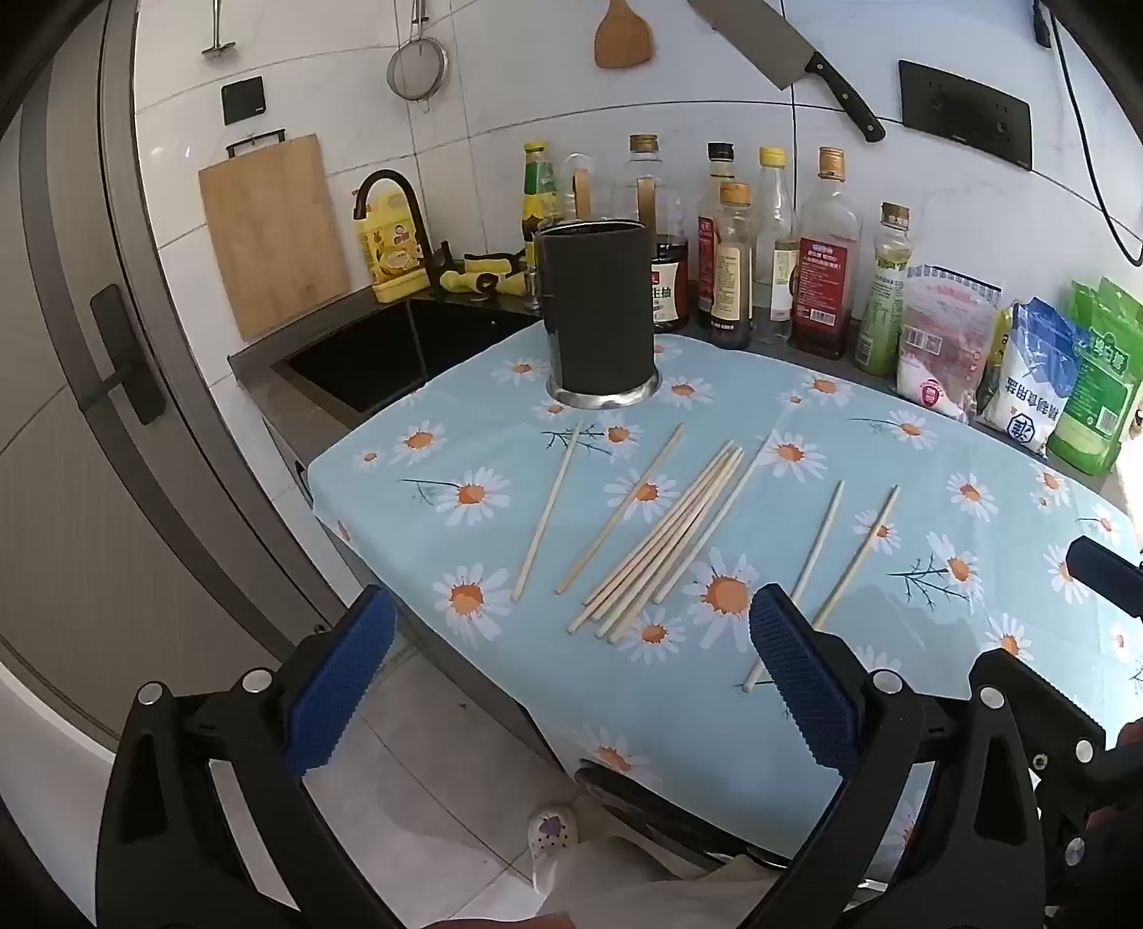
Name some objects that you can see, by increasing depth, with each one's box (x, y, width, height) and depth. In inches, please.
- wooden chopstick: [597, 449, 147, 195], 9.6 in
- wooden chopstick: [568, 447, 165, 185], 9.9 in
- black cylindrical container: [535, 219, 124, 190], 13.7 in
- glass sauce bottle: [790, 147, 72, 212], 14.7 in
- glass sauce bottle: [697, 142, 37, 186], 15.8 in
- glass sauce bottle: [754, 147, 44, 195], 16.5 in
- glass sauce bottle: [614, 134, 75, 198], 16.8 in
- glass sauce bottle: [709, 182, 48, 167], 18.0 in
- wooden cutting board: [199, 134, 150, 206], 24.8 in
- yellow detergent bottle: [355, 179, 74, 124], 30.9 in

